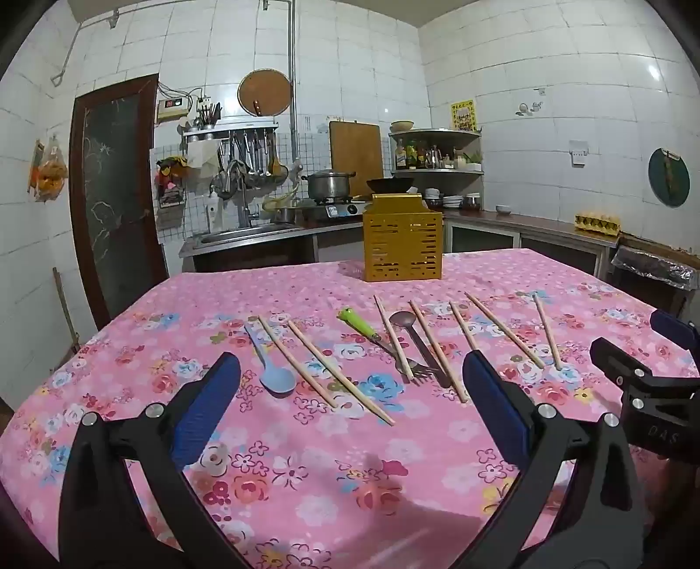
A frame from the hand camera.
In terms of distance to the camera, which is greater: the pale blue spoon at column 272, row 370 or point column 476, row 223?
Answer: Point column 476, row 223
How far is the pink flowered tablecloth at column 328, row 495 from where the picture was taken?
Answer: 13.0 cm
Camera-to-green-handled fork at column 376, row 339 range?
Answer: 31.3 cm
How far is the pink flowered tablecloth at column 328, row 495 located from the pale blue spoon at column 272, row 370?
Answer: 15.4 cm
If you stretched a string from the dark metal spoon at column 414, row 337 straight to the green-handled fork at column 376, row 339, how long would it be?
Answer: 4.5 cm
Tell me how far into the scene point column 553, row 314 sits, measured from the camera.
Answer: 32.3 cm
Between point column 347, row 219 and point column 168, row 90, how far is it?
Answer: 142.1 cm
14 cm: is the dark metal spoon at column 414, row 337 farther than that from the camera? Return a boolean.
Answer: True
